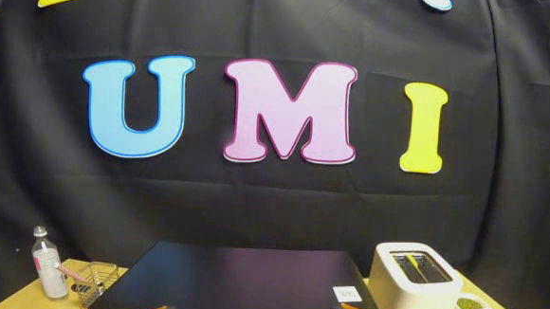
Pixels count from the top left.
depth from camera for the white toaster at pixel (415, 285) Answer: 37.4 cm.
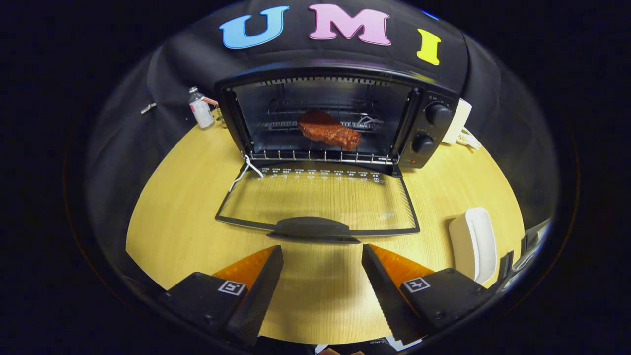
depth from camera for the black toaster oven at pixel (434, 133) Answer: 17.5 cm.
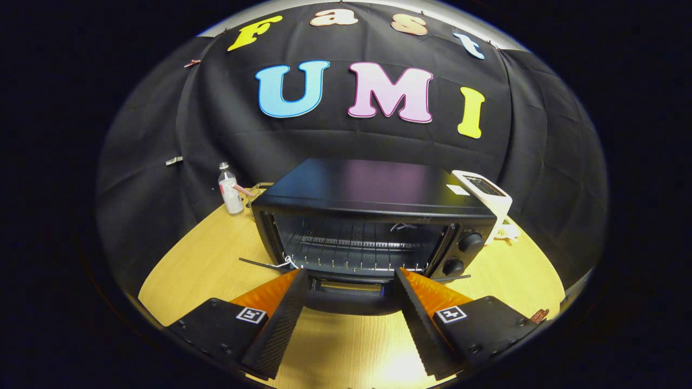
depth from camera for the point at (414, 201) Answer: 20.9 cm.
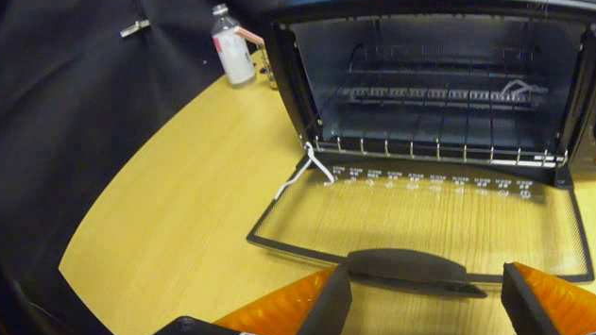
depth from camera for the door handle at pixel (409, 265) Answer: 20.3 cm.
